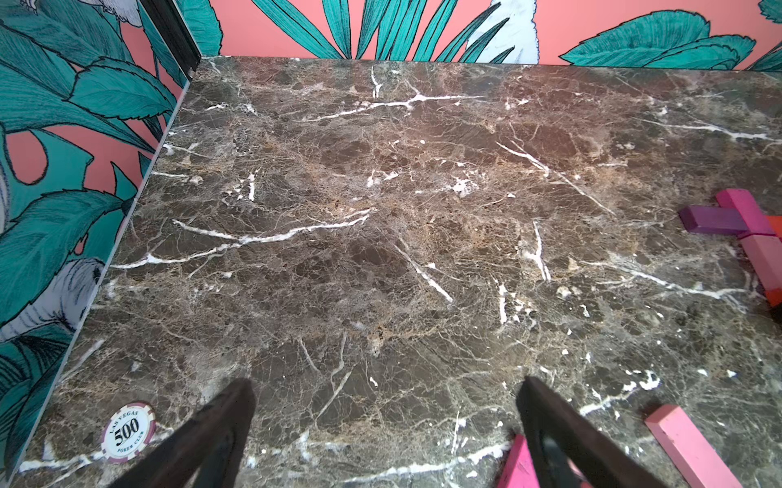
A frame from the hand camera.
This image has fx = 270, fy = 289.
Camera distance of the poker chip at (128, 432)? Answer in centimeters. Maybe 23.0 centimeters.
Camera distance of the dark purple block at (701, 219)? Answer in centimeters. Maybe 32.7 centimeters.
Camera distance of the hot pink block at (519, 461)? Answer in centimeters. Maybe 21.9 centimeters.
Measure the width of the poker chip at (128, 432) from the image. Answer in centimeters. Something like 4.0 centimeters.
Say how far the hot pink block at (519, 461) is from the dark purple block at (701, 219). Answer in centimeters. Roughly 34.7 centimeters in a straight line.
